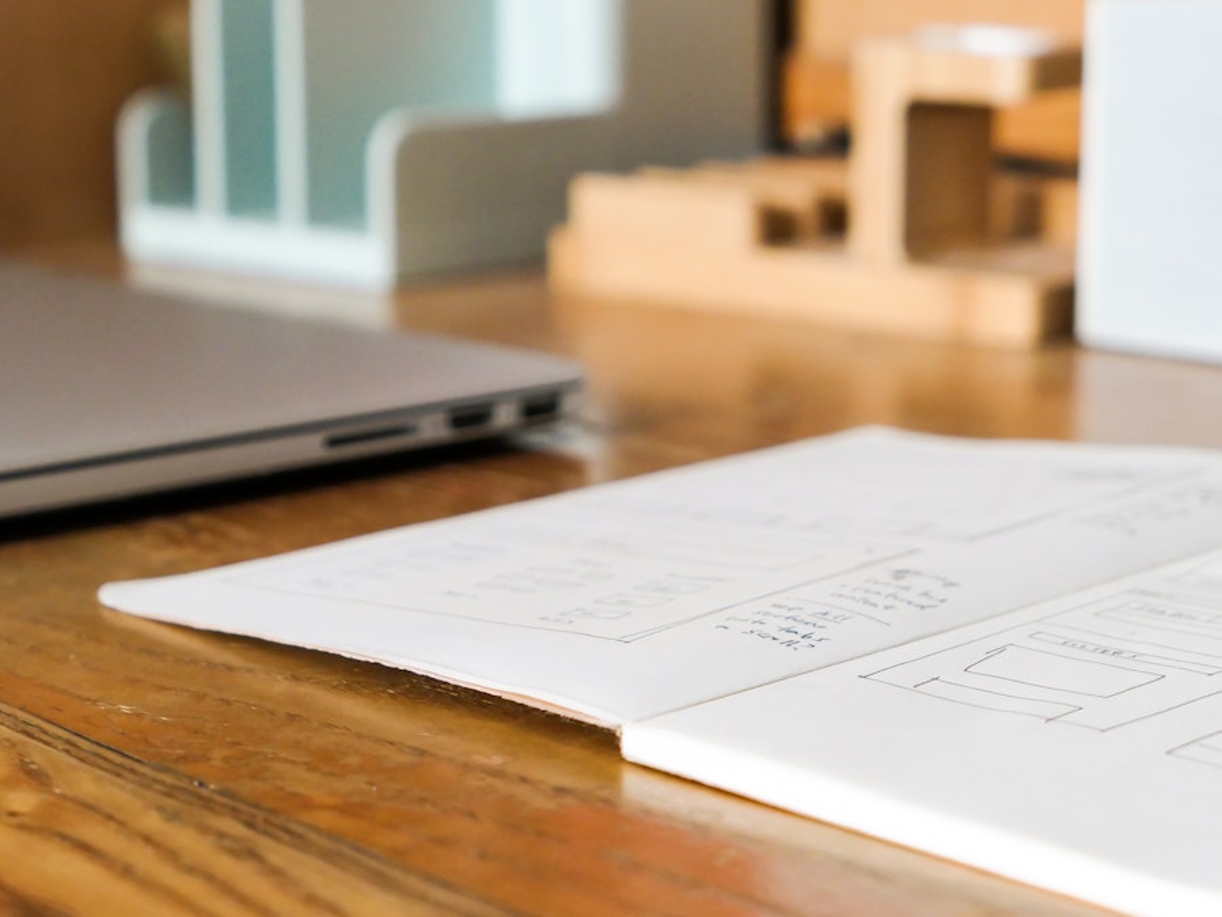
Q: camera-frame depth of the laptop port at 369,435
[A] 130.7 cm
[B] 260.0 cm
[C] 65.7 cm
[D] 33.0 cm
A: C
